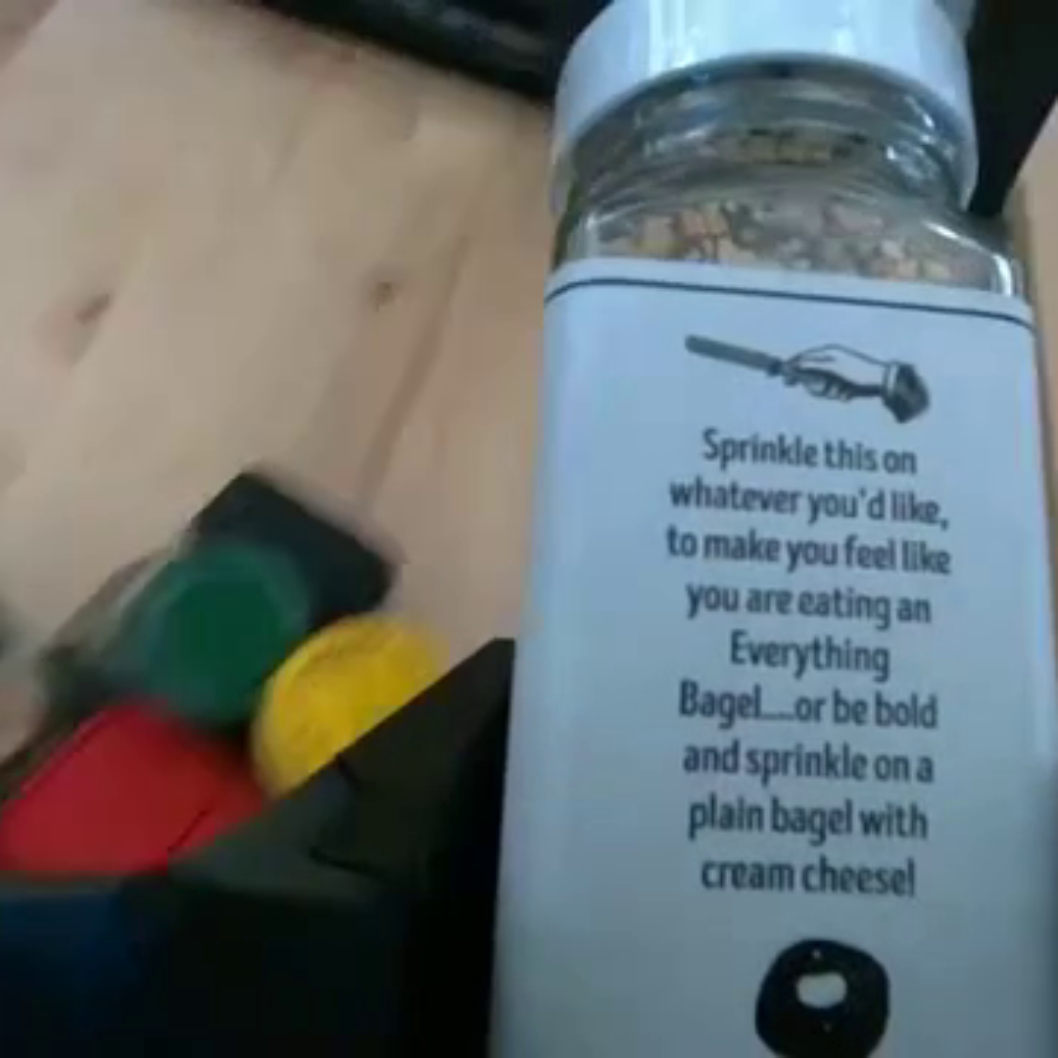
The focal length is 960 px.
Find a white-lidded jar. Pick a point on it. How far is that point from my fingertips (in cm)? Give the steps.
Where the fingertips would meet: at (727, 687), depth ≈ 10.9 cm
White-lidded jar: at (786, 894), depth ≈ 6.8 cm
Forward = object depth - fingertip depth = 6.8 - 10.9 = -4.1 cm
Right of the fingertips ≈ 0.0 cm
Down from the fingertips ≈ 0.8 cm
Distance = √(forward² + right² + down²) = √((-4.1)² + 0.0² + 0.8²) = 4.2 cm
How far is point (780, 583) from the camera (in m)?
0.07
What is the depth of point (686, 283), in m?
0.08
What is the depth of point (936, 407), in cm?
7.8
